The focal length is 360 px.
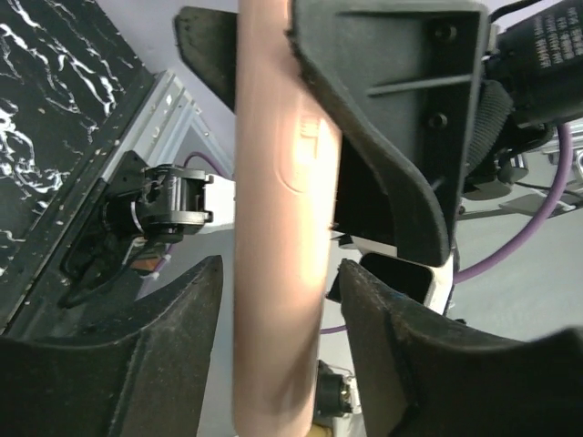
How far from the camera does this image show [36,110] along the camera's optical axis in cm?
39.9

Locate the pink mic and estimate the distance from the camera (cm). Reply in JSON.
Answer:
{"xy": [282, 182], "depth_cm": 10.1}

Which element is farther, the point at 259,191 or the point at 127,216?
the point at 127,216

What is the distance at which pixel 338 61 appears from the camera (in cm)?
9.2

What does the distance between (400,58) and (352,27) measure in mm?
28

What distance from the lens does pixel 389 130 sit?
0.119 metres

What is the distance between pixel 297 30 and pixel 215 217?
344 millimetres

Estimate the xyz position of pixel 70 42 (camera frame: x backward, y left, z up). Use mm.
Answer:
(-449, 273, 228)

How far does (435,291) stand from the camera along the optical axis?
0.644 feet

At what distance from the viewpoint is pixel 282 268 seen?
0.107m

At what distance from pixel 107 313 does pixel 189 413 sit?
403 mm

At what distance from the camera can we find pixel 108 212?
45.1 centimetres

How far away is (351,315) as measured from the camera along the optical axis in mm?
126

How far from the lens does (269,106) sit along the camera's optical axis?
9.6 cm

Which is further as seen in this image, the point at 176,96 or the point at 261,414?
the point at 176,96

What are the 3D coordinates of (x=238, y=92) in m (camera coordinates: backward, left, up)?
(-0.102, 0.013, 0.037)

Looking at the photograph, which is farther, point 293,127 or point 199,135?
point 199,135

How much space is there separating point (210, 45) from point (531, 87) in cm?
16.5
